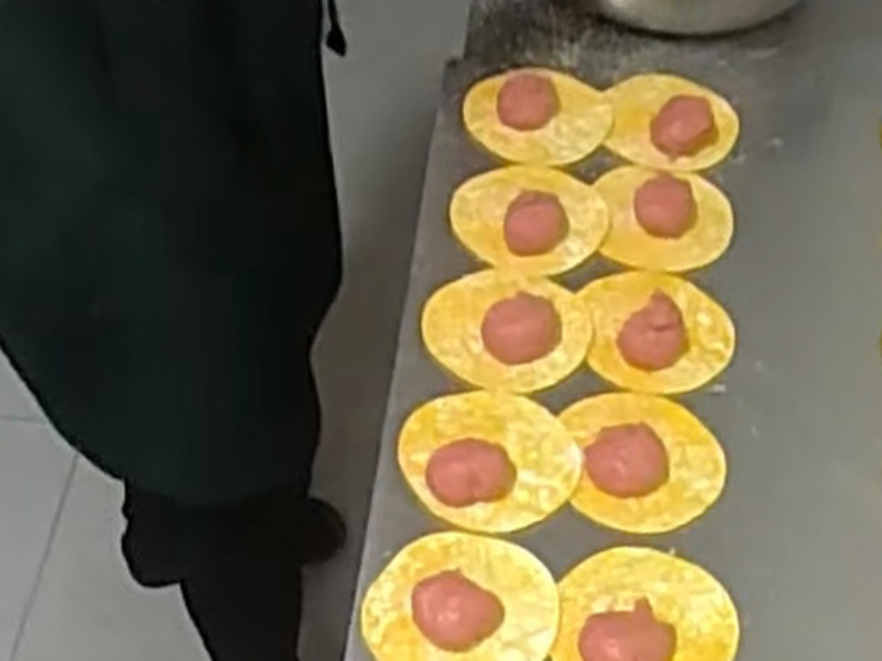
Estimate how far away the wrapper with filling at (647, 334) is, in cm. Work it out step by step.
Endpoints: (590, 335), (736, 335)
Actual size ≈ 7.5 cm
Apparent size = 736 - 590 = 146 px
Focal length ≈ 1320 px
Depth = focal length × actual size / apparent size = 1320 × 7.5 / 146 = 67.8 cm
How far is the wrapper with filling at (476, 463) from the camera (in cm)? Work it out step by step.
Endpoints: (396, 460), (580, 460)
Actual size ≈ 8.8 cm
Apparent size = 580 - 396 = 184 px
Depth = focal length × actual size / apparent size = 1320 × 8.8 / 184 = 63.1 cm
